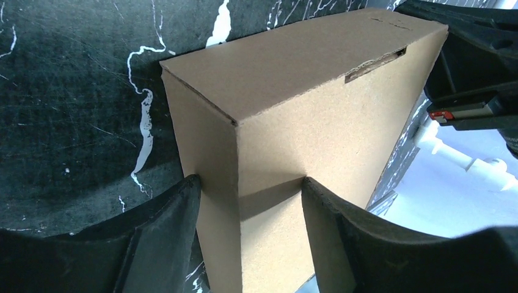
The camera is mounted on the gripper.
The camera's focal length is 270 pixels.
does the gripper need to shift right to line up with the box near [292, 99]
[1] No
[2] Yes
2
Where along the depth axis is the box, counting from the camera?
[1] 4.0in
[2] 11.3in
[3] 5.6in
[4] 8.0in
1
